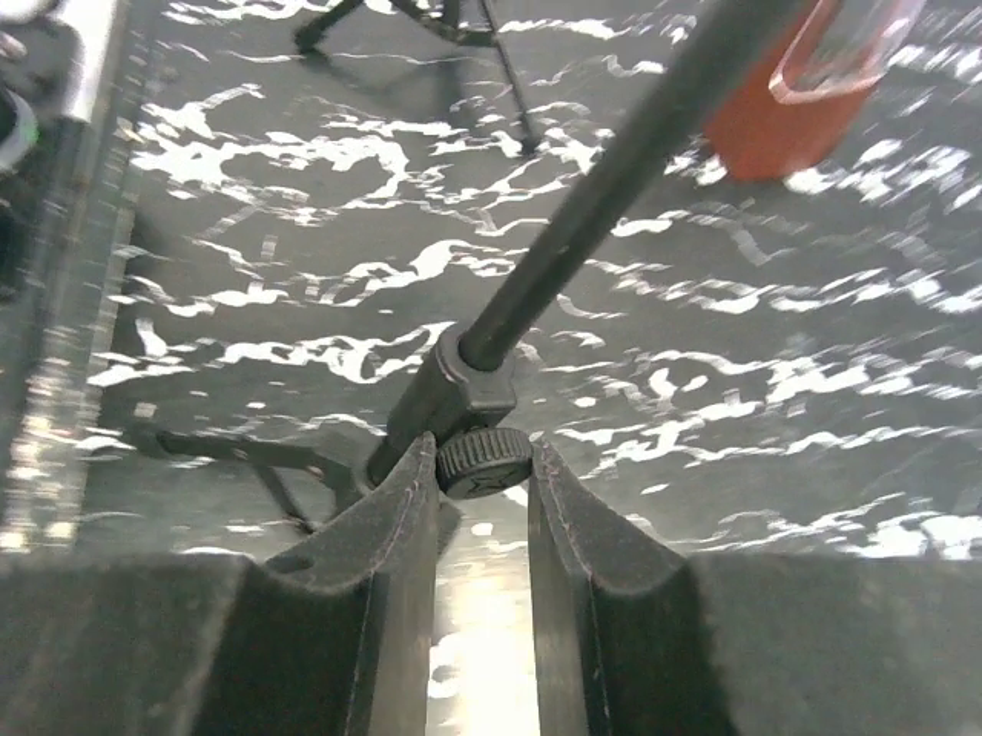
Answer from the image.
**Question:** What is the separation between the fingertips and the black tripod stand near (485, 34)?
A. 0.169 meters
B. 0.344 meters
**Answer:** B

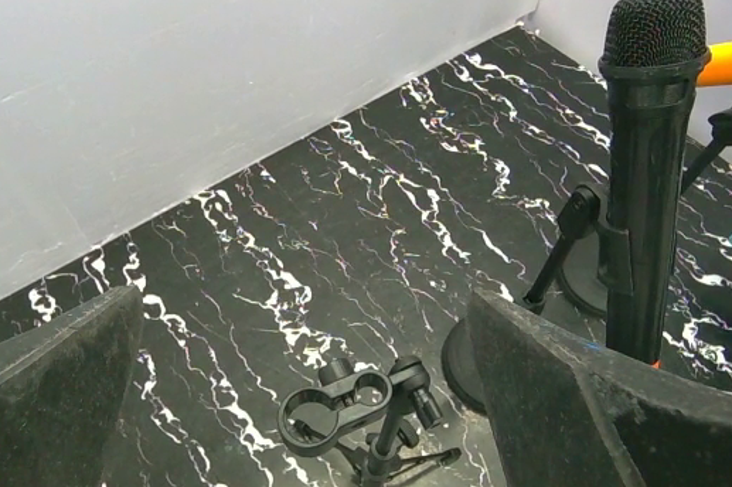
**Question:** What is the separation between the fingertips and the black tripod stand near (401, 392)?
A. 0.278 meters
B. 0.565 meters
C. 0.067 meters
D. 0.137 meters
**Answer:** D

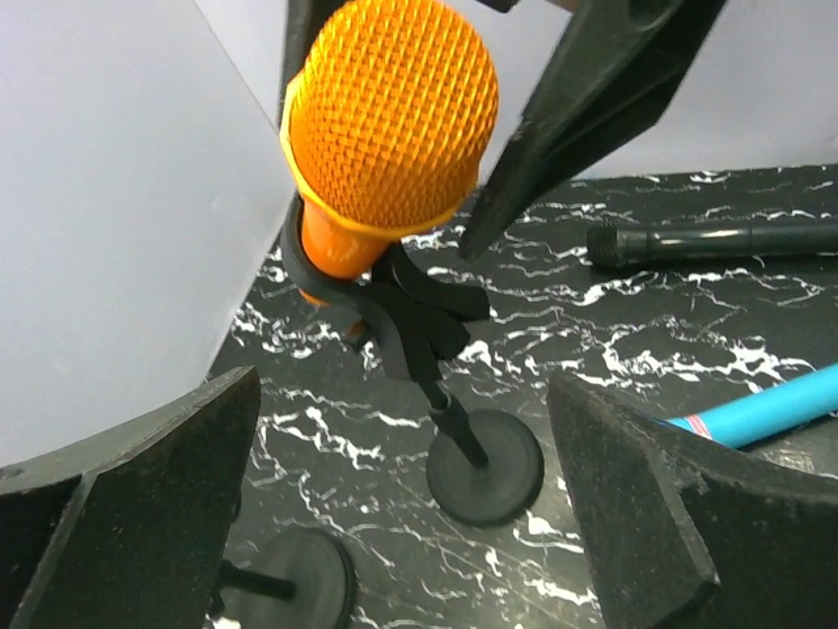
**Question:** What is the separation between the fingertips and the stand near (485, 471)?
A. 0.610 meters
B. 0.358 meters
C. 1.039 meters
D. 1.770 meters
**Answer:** B

